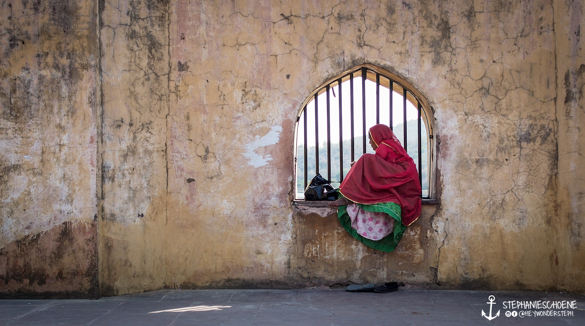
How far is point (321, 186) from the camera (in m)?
4.555
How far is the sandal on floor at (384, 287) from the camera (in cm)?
425.8
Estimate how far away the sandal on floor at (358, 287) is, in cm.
425.8
